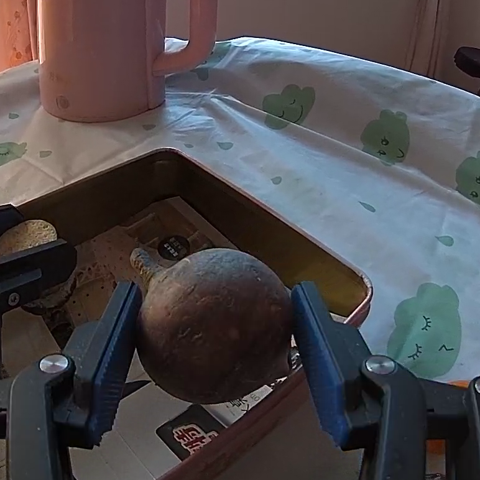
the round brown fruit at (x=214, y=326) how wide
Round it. ~4 centimeters
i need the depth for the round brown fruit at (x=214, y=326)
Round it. ~9 centimeters
